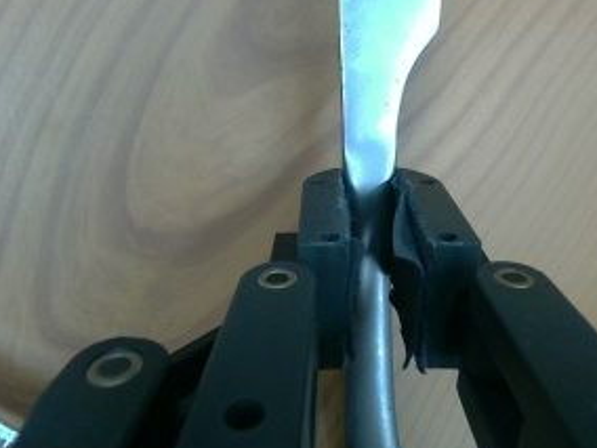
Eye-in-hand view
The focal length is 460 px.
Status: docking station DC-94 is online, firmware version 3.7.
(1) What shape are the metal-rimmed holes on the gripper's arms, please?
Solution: Round, like rings
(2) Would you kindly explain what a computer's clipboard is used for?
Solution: It temporarily holds copied or cut data so that it can be pasted elsewhere.
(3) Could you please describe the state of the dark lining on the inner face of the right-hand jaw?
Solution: Torn and ragged
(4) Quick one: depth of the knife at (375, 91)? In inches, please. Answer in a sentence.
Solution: The camera depth at the knife at (375, 91) is 4 inches.
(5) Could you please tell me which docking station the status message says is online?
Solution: DC-94
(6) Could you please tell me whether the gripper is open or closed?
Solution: The gripper is closed around a shiny metal object.
